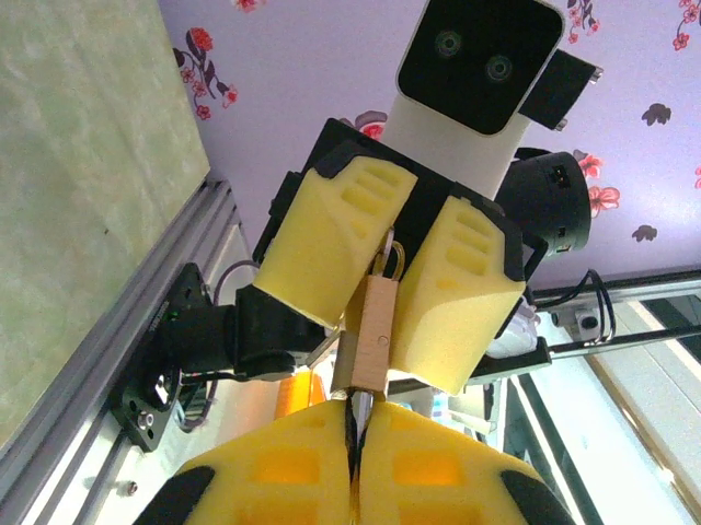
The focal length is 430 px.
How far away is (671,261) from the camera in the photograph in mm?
776

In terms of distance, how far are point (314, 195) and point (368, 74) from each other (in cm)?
55.9

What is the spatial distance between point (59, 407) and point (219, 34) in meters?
0.49

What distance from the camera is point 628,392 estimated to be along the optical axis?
10.679ft

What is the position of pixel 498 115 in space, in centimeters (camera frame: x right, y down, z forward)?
(4.9, -4.9, 14.2)

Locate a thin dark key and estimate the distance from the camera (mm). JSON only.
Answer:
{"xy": [352, 421], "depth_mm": 78}

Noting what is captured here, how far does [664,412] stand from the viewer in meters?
2.92

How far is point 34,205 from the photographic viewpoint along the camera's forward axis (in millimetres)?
273

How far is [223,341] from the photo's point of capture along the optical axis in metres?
0.38

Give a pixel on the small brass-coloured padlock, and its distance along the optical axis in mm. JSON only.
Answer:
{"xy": [375, 328], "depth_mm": 88}

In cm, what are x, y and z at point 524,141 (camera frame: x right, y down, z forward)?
(26.5, -18.4, 65.3)

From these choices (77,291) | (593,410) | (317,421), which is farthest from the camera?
(593,410)

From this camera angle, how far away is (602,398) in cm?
340.2

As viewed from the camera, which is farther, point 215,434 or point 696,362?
point 696,362

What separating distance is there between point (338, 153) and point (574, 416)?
397.6cm

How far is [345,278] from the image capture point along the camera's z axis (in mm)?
93

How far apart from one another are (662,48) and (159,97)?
0.66 metres

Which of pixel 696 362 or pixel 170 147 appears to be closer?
pixel 170 147

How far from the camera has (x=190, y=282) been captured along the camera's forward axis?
1.531 feet
